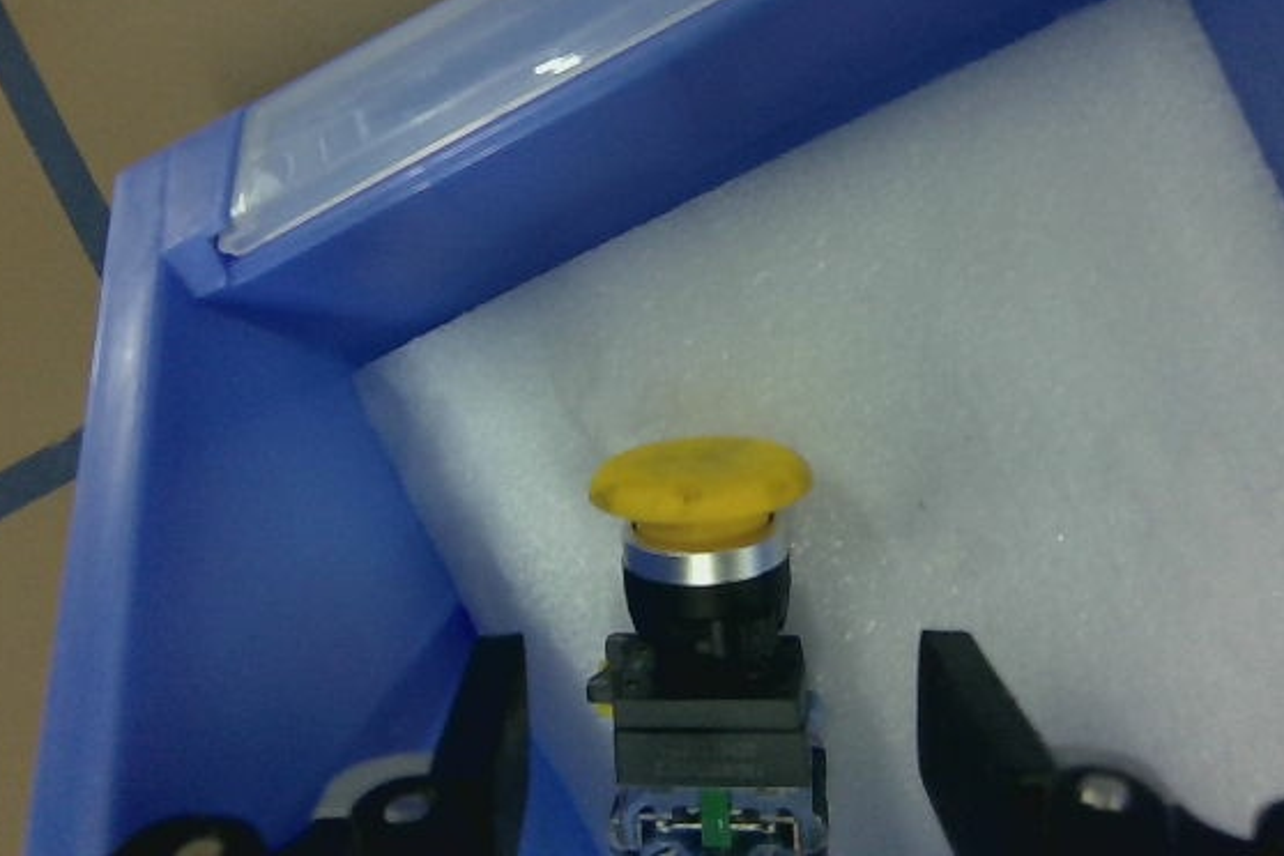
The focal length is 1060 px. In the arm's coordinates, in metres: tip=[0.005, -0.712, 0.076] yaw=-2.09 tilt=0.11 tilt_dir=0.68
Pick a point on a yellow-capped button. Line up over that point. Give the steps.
Yellow-capped button: at (698, 537)
Going straight down, the gripper lands at: (720, 637)
Offset right in the picture ≈ -0.003 m
Offset up in the picture ≈ 0.016 m
Picture right, in the arm's axes = (cos(yaw), sin(yaw)) = (cos(-2.09), sin(-2.09)) = (-0.496, -0.868)
Picture up, in the arm's axes = (-sin(yaw), cos(yaw)) = (0.868, -0.496)
Move = offset right × picture right + offset up × picture up = -0.003 × (-0.496, -0.868) + 0.016 × (0.868, -0.496) = (0.015, -0.005) m
New position = tip + move = (0.005, -0.712) + (0.015, -0.005) = (0.020, -0.717) m
Length of the move = √(0.015² + (-0.005)²) = 0.016 m
Lined up to begin with (within 0.02 m)? 0.016 < 0.02, so yes
